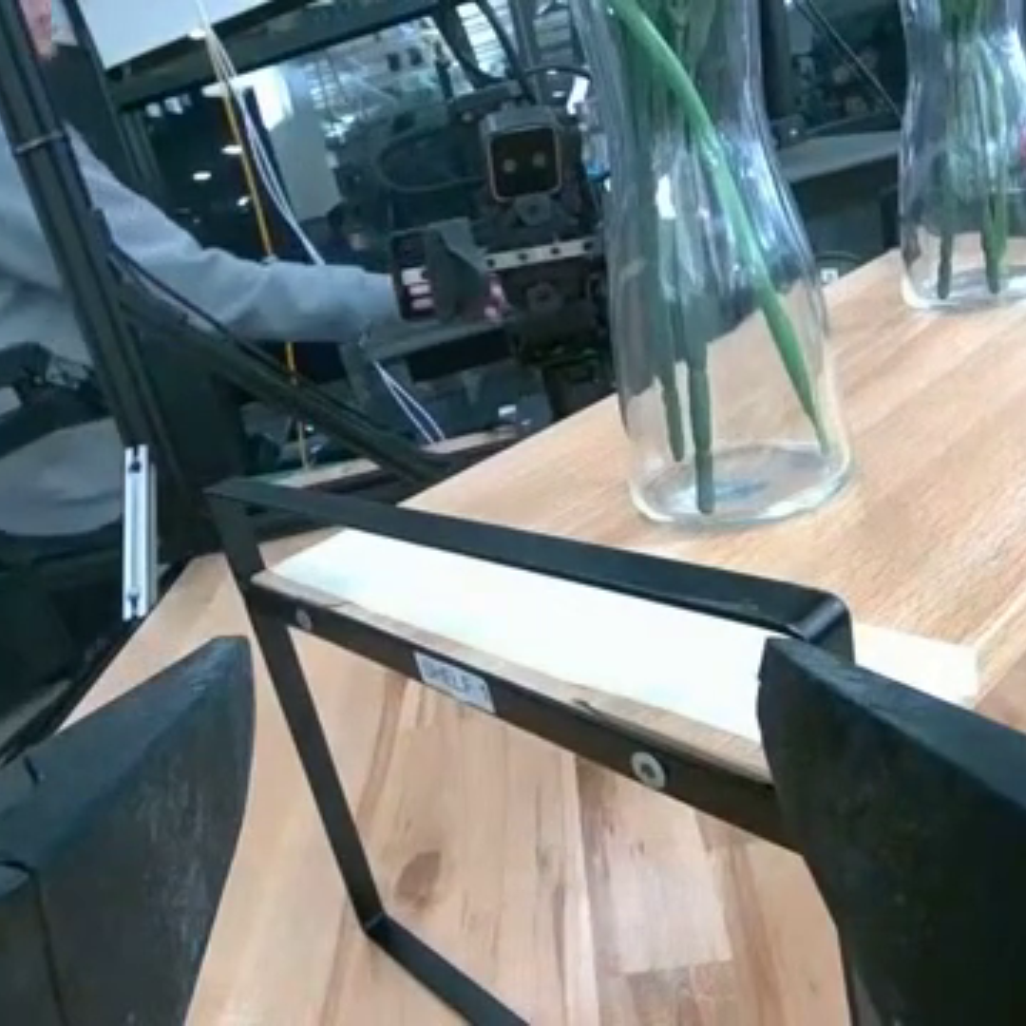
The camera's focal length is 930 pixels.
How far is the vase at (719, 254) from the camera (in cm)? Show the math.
Real span ≈ 4.9 cm
Opposite edges: (609, 268), (807, 244)
Span in the image = √((807 − 609)² + (268 − 244)²) = 199 px
Distance = focal length × real span ÷ span in the image = 930 × 4.9 ÷ 199 = 22.9 cm
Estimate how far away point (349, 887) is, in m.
0.343
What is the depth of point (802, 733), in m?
0.095
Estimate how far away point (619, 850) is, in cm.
34.9
